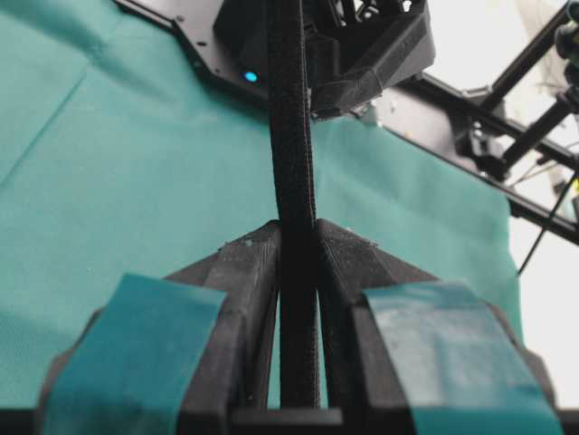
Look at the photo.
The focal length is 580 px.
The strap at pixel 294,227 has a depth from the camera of 15.0cm.
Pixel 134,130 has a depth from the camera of 49.5cm.
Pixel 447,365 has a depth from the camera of 7.0cm.
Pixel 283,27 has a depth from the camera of 14.6cm.
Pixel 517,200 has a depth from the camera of 71.3cm.
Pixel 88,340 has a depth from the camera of 7.4cm.
